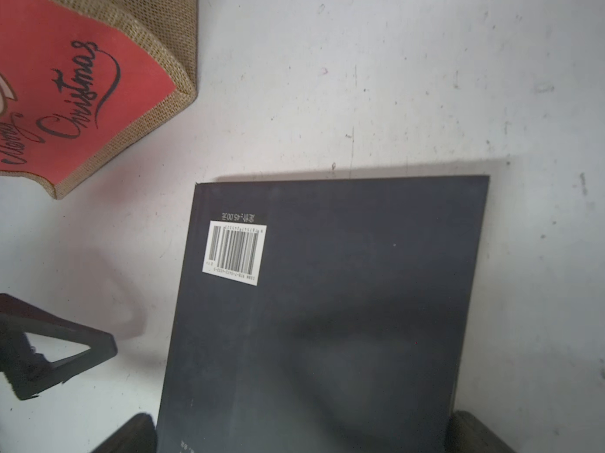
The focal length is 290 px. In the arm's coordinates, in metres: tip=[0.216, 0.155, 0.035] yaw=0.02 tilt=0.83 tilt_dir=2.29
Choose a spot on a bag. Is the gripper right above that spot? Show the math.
Bag: pixel (24, 83)
Where the gripper would land: (305, 410)
Offset right in the picture: about -0.171 m
Offset up in the picture: about 0.164 m
Picture right, in the arm's axes = (cos(yaw), sin(yaw)) = (cos(0.02), sin(0.02)) = (1.000, 0.020)
Picture up, in the arm's axes = (-sin(yaw), cos(yaw)) = (-0.020, 1.000)
Move = offset right * picture right + offset up * picture up = -0.171 * (1.000, 0.020) + 0.164 * (-0.020, 1.000) = (-0.174, 0.161) m
Goal = tip + move = (0.216, 0.155) + (-0.174, 0.161) = (0.042, 0.316) m
Distance to move = sqrt((-0.174)^2 + 0.161^2) = 0.237 m
Lined up (within 0.02 m)? 0.237 >= 0.02, so no
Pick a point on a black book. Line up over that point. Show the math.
Black book: pixel (326, 281)
Where the gripper would land: (305, 410)
Offset right in the picture: about 0.009 m
Offset up in the picture: about 0.045 m
Picture right, in the arm's axes = (cos(yaw), sin(yaw)) = (cos(0.02), sin(0.02)) = (1.000, 0.020)
Picture up, in the arm's axes = (-sin(yaw), cos(yaw)) = (-0.020, 1.000)
Move = offset right * picture right + offset up * picture up = 0.009 * (1.000, 0.020) + 0.045 * (-0.020, 1.000) = (0.008, 0.045) m
Goal = tip + move = (0.216, 0.155) + (0.008, 0.045) = (0.224, 0.200) m
Distance to move = sqrt(0.008^2 + 0.045^2) = 0.046 m
Lined up to begin with (within 0.02 m)? 0.046 >= 0.02, so no
